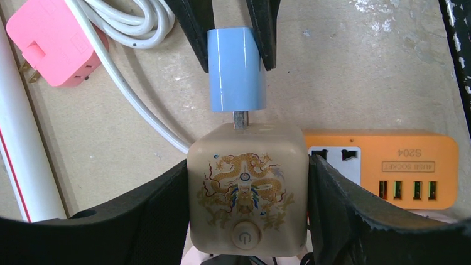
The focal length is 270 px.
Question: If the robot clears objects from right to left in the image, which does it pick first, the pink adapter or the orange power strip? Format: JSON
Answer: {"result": "the orange power strip"}

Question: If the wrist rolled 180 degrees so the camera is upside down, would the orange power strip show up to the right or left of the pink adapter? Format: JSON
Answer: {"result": "left"}

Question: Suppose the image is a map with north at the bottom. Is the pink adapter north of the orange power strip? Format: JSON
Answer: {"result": "no"}

